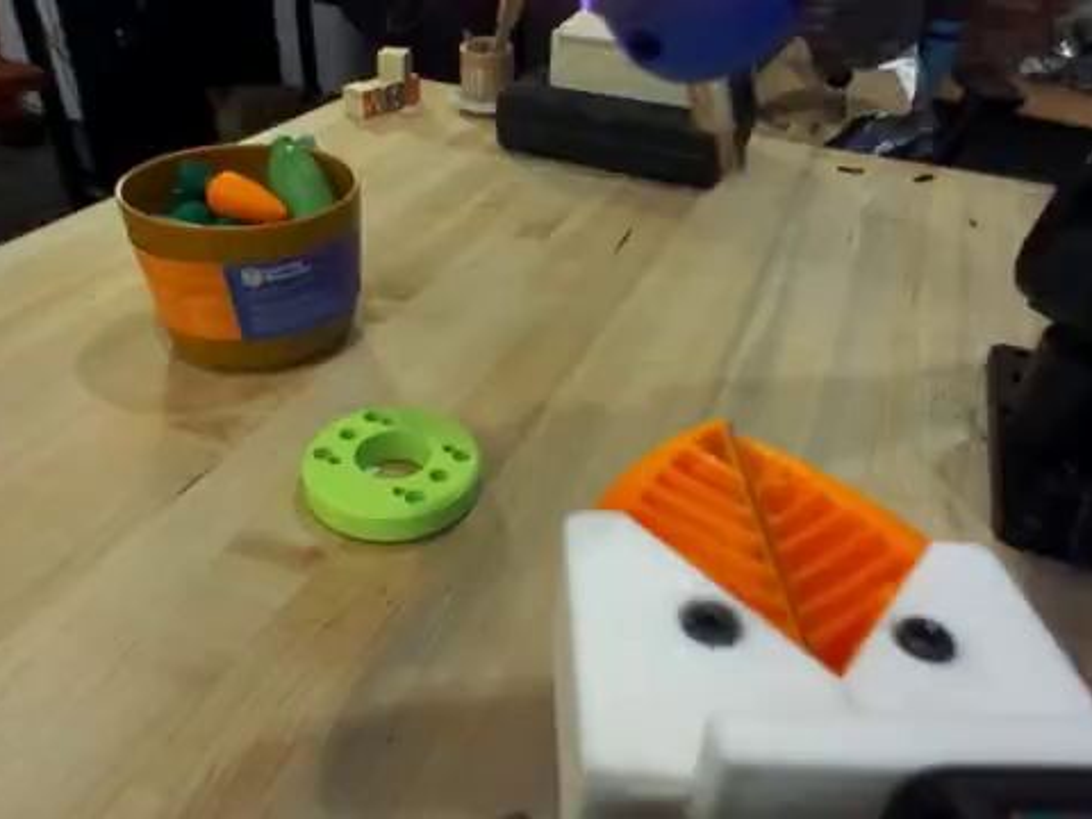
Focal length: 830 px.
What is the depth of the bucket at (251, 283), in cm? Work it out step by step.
Actual size ≈ 12.2 cm
Edge pixels: (137, 258), (358, 258)
Apparent size = 358 − 137 = 221 px
Depth = focal length × actual size / apparent size = 830 × 12.2 / 221 = 45.8 cm
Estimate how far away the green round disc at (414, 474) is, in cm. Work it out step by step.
Actual size ≈ 8.5 cm
Edge pixels: (303, 474), (478, 474)
Apparent size = 478 − 303 = 175 px
Depth = focal length × actual size / apparent size = 830 × 8.5 / 175 = 40.3 cm
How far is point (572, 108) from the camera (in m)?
0.80
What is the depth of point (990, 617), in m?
0.11
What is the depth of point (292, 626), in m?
0.35
